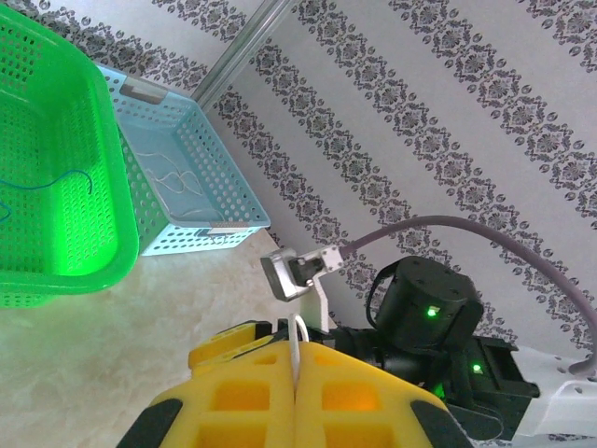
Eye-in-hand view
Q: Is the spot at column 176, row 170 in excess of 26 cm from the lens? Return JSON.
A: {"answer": true}
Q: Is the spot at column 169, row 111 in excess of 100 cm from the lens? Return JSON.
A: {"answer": false}
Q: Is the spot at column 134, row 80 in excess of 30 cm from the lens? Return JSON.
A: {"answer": true}
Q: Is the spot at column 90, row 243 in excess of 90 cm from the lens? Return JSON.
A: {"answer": false}
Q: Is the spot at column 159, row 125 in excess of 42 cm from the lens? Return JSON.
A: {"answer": true}
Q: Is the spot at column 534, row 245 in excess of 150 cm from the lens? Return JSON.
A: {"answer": false}
